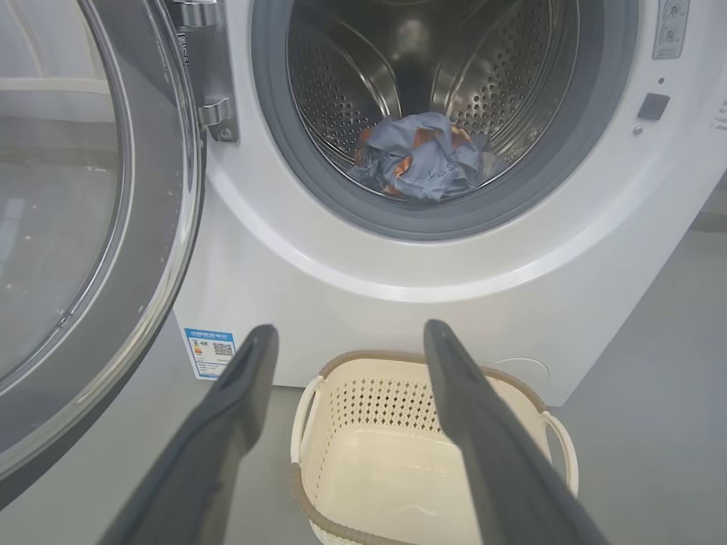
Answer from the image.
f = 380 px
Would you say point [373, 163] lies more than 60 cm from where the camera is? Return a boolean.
false
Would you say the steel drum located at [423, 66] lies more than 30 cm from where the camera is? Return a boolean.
true
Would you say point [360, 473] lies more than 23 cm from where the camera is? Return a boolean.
true
